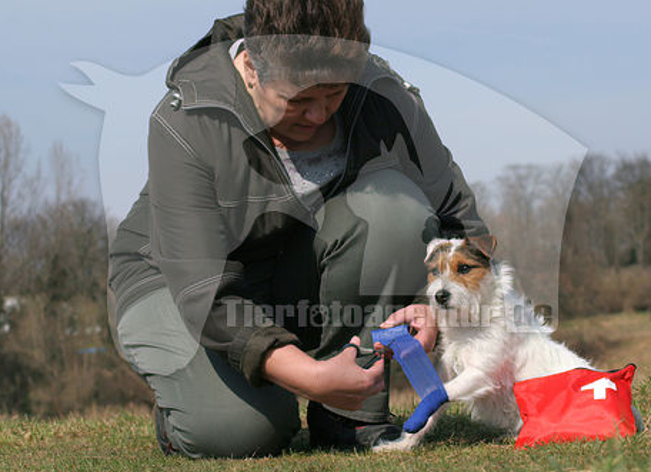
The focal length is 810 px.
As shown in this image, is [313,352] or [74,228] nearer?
[313,352]

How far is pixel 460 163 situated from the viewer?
13.4ft

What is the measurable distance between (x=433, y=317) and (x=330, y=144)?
3.68 feet

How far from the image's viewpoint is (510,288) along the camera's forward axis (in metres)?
4.41

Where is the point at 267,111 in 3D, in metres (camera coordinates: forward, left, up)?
(3.68, 0.26, 0.57)

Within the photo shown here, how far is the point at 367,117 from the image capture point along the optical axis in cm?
405

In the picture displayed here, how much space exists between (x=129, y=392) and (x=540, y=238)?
2430cm

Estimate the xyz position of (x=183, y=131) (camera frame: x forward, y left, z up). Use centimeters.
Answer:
(380, 67, 49)

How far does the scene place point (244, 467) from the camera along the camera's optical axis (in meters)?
3.77

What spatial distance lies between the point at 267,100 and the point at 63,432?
339cm

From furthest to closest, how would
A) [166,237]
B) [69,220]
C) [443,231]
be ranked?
[69,220], [443,231], [166,237]

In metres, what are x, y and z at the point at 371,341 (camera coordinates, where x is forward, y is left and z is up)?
(4.16, -0.24, -0.54)

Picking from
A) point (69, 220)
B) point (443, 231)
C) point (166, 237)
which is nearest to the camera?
point (166, 237)

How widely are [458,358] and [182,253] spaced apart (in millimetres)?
1732

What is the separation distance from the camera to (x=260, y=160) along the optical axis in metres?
3.84

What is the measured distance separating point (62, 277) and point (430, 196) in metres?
19.3

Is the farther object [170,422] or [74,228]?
[74,228]

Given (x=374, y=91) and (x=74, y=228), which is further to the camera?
(x=74, y=228)

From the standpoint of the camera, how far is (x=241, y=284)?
376cm

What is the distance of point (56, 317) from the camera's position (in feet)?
87.5

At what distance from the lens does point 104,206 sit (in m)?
4.02

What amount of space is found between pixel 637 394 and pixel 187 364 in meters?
3.01

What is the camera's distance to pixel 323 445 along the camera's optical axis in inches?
175
